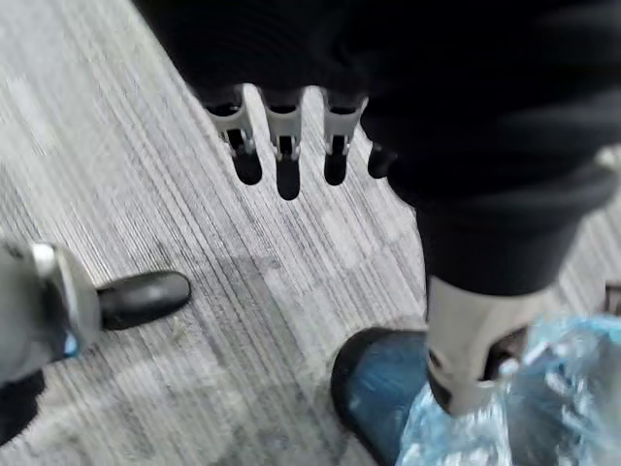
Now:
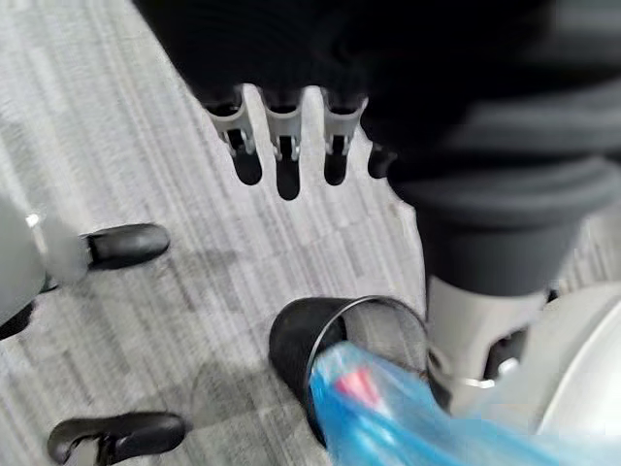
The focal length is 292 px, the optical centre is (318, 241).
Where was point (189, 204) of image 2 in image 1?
[210, 235]
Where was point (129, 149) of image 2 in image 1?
[133, 180]
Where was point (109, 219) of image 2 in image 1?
[116, 267]
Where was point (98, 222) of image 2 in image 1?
[103, 272]
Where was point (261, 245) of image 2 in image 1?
[297, 274]
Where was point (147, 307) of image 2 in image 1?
[170, 369]
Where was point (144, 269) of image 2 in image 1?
[163, 325]
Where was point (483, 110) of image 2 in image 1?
on the gripper
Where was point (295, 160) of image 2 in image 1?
on the gripper
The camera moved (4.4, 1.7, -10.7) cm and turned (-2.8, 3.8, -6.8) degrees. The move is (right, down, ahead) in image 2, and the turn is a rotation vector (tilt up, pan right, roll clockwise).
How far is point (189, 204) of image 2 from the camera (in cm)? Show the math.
Same point in image 1: (210, 235)
Lens distortion: small
Without the rotation = (210, 235) rotated by (2.8, -3.8, 6.8) degrees = (189, 206)
Disparity in y = 206 - 204 = 2 px, too small to triangulate
Depth by eye ≈ 54.7 cm
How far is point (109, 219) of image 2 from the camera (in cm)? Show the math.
Same point in image 1: (116, 267)
Lens distortion: small
Without the rotation = (116, 267) rotated by (2.8, -3.8, 6.8) degrees = (85, 227)
Disparity in x = 85 - 109 = -24 px
Pixels from centre = 85 - 318 = -233 px
Depth = (focal length × move right - pixels from centre × move ahead) / disparity = (292 × 4.4 - (-233) × (-10.7)) / (-24) = (1284.8 - 2493.1) / (-24) = -1208.3 / (-24) = 50.3 cm
